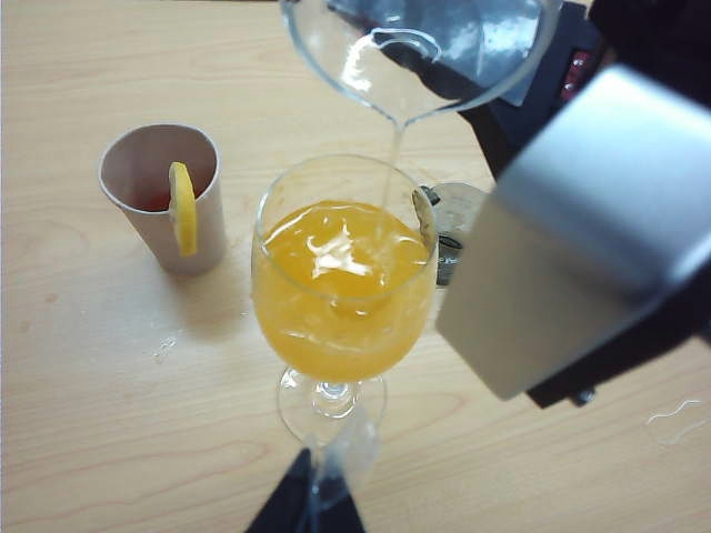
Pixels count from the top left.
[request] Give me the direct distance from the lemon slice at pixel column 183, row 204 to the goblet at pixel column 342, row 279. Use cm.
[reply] Approximately 12.8 centimeters.
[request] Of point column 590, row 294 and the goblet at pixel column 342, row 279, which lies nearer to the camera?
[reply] Point column 590, row 294.
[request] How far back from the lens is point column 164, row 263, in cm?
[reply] Approximately 36.8 centimeters.
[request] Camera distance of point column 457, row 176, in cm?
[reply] Approximately 45.7 centimeters.
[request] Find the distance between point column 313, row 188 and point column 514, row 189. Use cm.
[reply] Approximately 13.5 centimeters.
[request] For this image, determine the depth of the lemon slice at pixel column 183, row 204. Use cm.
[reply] Approximately 27.1 centimeters.
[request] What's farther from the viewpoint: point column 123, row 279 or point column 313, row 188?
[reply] Point column 123, row 279.
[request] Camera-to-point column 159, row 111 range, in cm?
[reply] Approximately 46.6 centimeters.
